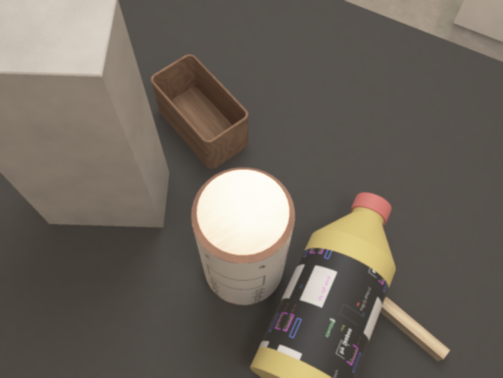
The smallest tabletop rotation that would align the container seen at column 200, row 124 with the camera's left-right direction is 51 degrees.
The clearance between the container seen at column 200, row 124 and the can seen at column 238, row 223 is 6.5 cm.
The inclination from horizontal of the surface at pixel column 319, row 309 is 12 degrees.
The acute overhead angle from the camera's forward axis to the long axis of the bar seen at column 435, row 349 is 48 degrees.
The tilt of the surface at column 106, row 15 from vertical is 90 degrees.
